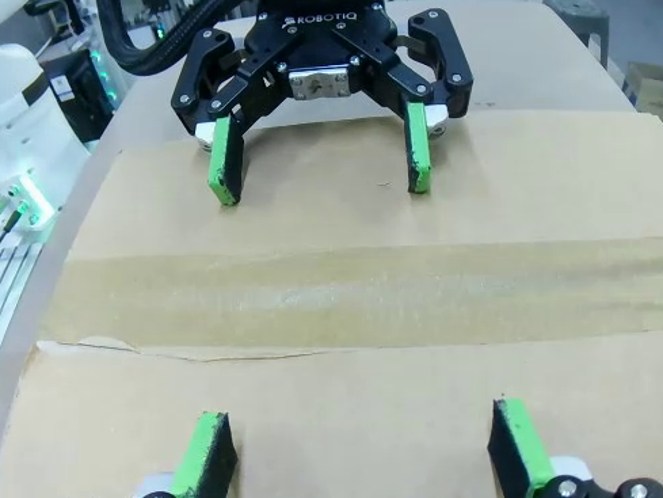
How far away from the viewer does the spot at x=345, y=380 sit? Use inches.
about 6.4 inches
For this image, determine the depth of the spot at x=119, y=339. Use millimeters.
about 184 millimeters
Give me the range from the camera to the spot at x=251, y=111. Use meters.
about 0.262 meters
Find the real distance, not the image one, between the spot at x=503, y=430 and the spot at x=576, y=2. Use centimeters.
about 238.1 centimeters
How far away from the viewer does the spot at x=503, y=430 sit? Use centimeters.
about 11.9 centimeters
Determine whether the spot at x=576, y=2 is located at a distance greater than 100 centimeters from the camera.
yes
